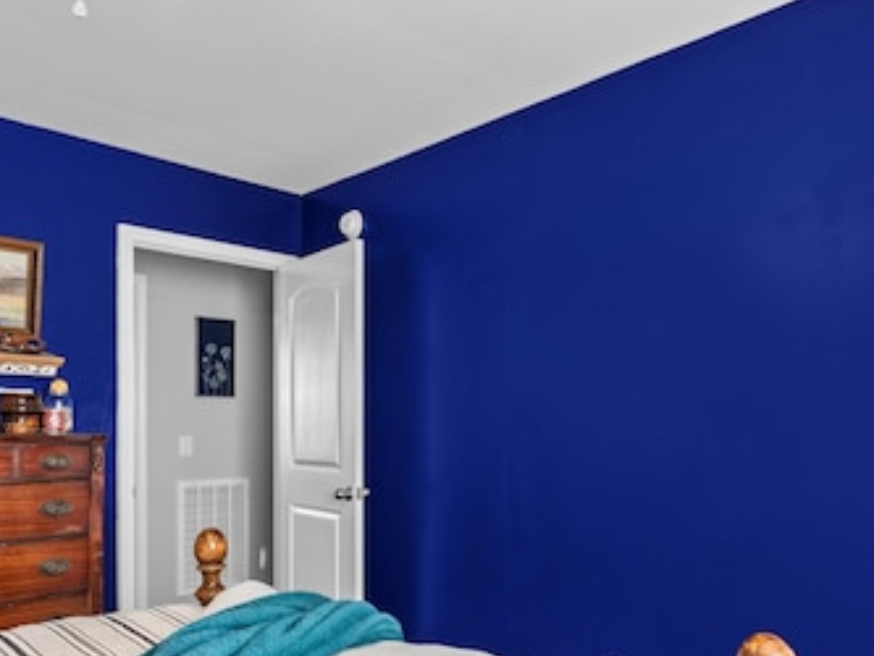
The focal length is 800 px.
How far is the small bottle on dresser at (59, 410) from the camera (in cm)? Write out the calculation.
Edges: (58, 377), (58, 435)
Actual size ≈ 23.7 cm
Size in pixels = 435 − 377 = 58 px
Depth = focal length × actual size / size in pixels = 800 × 23.7 / 58 = 326.9 cm
